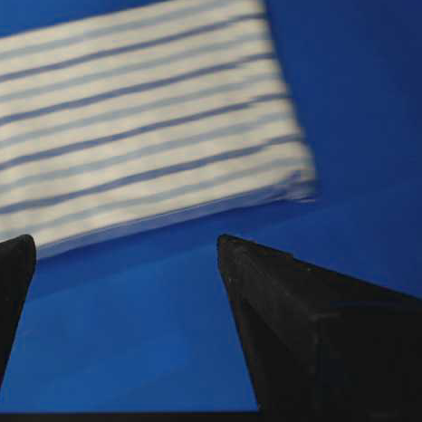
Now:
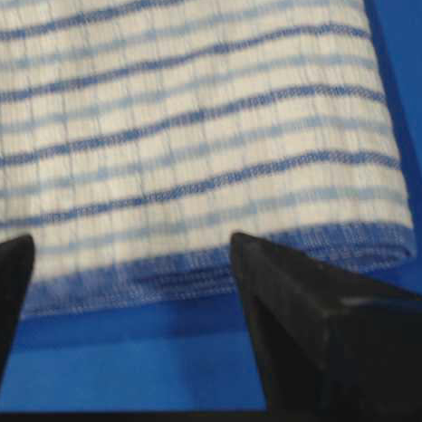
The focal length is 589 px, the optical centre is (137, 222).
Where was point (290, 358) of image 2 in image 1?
on the gripper
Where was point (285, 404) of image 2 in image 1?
on the gripper
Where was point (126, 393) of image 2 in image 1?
out of view
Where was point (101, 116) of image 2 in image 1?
out of view
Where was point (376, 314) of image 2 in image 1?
on the gripper
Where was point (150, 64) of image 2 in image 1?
out of view
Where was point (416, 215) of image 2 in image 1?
hidden
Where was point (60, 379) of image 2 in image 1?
out of view
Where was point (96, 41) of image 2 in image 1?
out of view
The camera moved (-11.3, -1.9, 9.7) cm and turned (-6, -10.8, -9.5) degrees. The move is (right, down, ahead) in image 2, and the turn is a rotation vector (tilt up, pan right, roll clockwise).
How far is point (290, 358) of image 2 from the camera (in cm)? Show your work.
Same point in image 1: it moves with the camera, so can't triangulate
Depth ≈ 12.8 cm
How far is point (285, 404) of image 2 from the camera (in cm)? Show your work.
Same point in image 1: it moves with the camera, so can't triangulate
Depth ≈ 12.5 cm
